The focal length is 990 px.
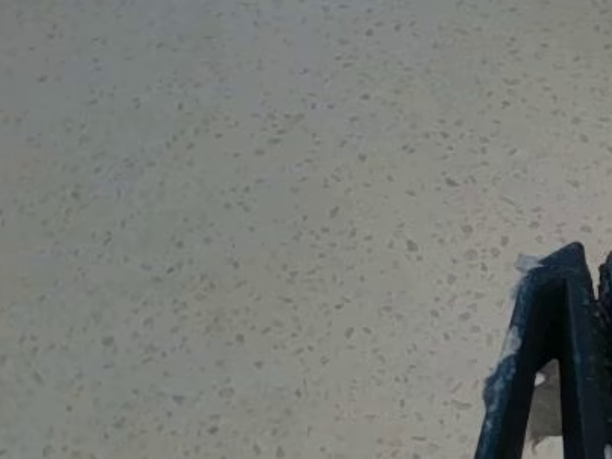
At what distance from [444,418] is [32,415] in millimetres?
143

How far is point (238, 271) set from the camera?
0.374m

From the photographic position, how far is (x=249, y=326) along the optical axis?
36.0 centimetres

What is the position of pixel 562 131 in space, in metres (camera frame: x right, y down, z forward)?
(0.102, -0.040, 0.383)

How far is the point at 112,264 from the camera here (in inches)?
15.27

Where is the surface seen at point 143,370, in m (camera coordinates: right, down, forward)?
(-0.055, 0.050, 0.359)

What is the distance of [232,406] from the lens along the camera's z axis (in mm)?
343

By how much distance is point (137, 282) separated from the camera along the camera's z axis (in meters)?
0.380

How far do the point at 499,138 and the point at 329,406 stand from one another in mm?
129

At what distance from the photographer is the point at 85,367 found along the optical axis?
36.4cm

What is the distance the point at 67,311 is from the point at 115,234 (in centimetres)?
3.5

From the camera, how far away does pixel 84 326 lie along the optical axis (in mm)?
375

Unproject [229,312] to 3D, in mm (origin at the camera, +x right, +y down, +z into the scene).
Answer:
(-26, 31, 365)

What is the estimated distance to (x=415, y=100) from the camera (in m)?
0.406

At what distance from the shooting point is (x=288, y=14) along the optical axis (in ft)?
1.468
